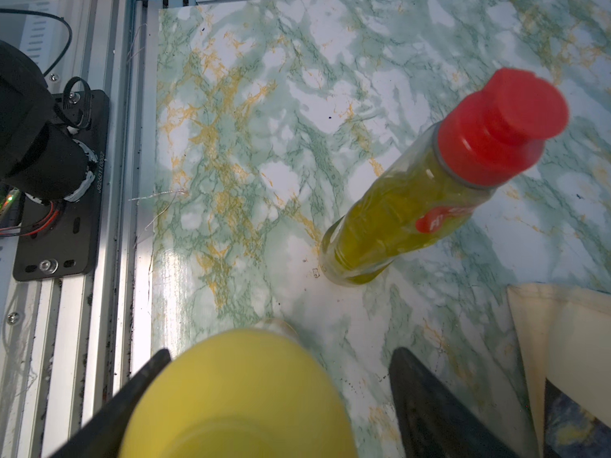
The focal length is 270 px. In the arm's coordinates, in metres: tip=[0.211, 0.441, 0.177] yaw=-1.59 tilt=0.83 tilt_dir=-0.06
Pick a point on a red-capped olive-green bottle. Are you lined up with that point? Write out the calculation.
Red-capped olive-green bottle: pixel (419, 206)
Spot straight below the gripper: (266, 337)
Gap right in the image ≈ 0.061 m
Gap up in the image ≈ 0.057 m
Image right, in the arm's axes = (cos(yaw), sin(yaw)) = (cos(-1.59), sin(-1.59)) = (-0.019, -1.000)
Image up, in the arm's axes = (-sin(yaw), cos(yaw)) = (1.000, -0.019)
Move = gap right · image right + gap up · image up = 0.061 · (-0.019, -1.000) + 0.057 · (1.000, -0.019) = (0.056, -0.062) m
Goal = tip + move = (0.211, 0.441) + (0.056, -0.062) = (0.267, 0.379) m
Length of the move = √(0.056² + (-0.062)²) = 0.084 m
Lined up (within 0.02 m)? 0.084 ≥ 0.02, so no
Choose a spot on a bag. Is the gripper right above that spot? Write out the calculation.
Bag: pixel (589, 340)
Spot straight below the gripper: (266, 337)
Gap right in the image ≈ 0.208 m
Gap up in the image ≈ 0.004 m
Image right, in the arm's axes = (cos(yaw), sin(yaw)) = (cos(-1.59), sin(-1.59)) = (-0.019, -1.000)
Image up, in the arm's axes = (-sin(yaw), cos(yaw)) = (1.000, -0.019)
Move = gap right · image right + gap up · image up = 0.208 · (-0.019, -1.000) + 0.004 · (1.000, -0.019) = (0.000, -0.208) m
Goal = tip + move = (0.211, 0.441) + (0.000, -0.208) = (0.211, 0.233) m
Length of the move = √(0.000² + (-0.208)²) = 0.208 m
Lined up (within 0.02 m)? 0.208 ≥ 0.02, so no
